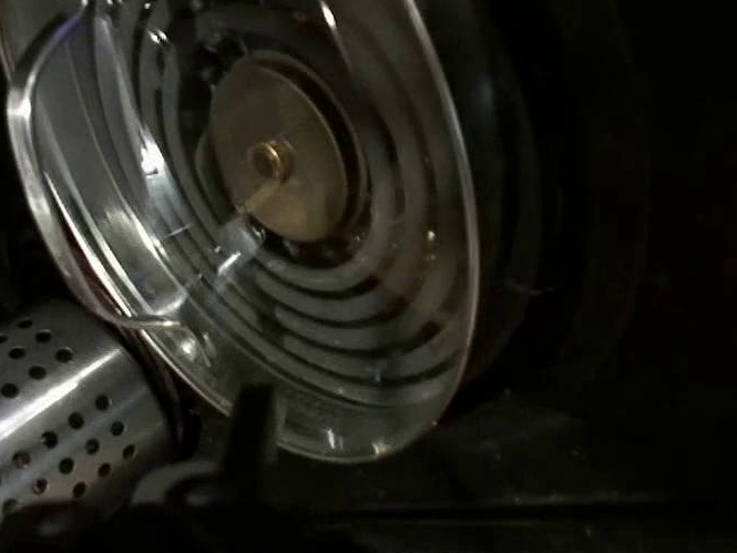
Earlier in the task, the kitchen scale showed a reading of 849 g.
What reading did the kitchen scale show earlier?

The kitchen scale showed 849 g.

When you look at this picture and think about how far things are from the camera, which would you say is nearer, the surface at (204, 342) or the lid located at (357, 344)?

lid located at (357, 344)

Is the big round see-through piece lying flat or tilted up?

It is tilted up on its edge rather than lying flat.

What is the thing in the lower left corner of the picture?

A shiny metal cylinder with round holes

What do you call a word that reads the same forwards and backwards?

A word that reads the same both ways is called a palindrome.

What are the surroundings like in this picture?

It is a dimly lit spot with a very dark, almost black background.

